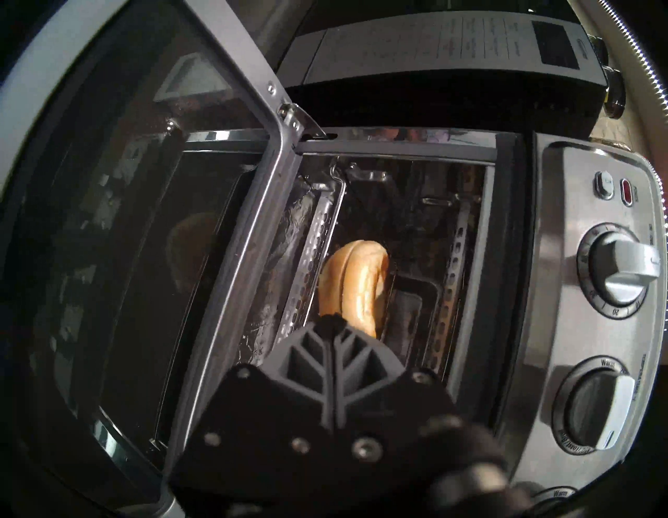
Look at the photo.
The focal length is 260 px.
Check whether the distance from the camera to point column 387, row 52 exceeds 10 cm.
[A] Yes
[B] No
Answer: A
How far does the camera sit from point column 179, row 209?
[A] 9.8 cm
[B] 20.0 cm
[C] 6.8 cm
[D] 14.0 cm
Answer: B
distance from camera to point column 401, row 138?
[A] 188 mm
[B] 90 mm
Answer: A
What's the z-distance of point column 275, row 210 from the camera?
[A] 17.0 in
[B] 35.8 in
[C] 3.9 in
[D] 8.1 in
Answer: D
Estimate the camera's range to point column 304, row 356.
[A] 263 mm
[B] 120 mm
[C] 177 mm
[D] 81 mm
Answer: D
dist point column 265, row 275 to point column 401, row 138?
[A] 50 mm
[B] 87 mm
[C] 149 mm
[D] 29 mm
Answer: C
